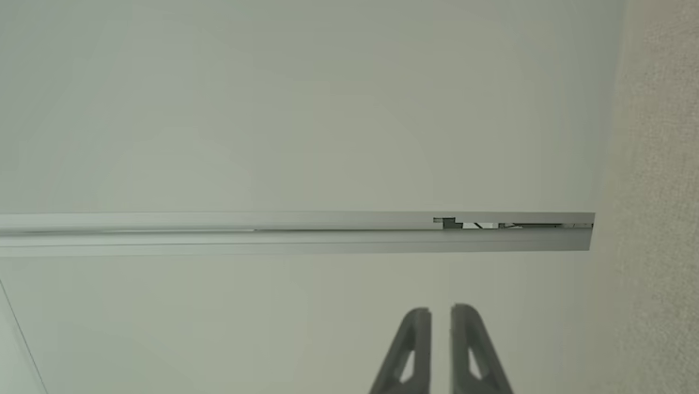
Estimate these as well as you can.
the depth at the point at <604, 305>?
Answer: 30.3 cm
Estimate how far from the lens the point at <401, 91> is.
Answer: 70.1 cm
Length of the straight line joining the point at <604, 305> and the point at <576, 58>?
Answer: 45.9 cm
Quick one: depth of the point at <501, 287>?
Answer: 74.0 cm
